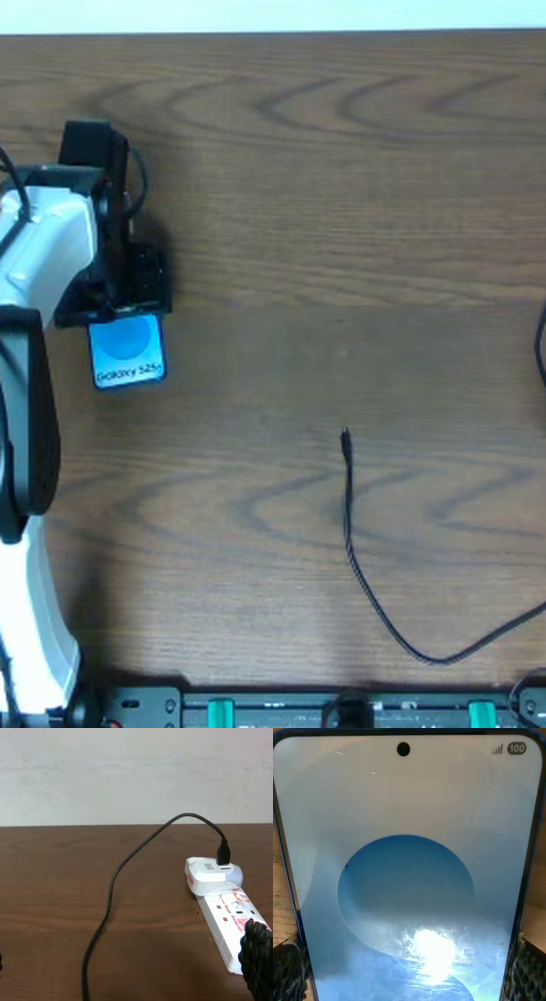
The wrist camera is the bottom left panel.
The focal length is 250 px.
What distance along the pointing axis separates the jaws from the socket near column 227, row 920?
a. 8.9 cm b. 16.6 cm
b. 16.6 cm
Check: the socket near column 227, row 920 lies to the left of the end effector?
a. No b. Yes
a. No
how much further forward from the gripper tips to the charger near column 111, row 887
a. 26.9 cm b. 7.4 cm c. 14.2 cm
a. 26.9 cm
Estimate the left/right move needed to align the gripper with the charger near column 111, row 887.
left by 0.7 cm
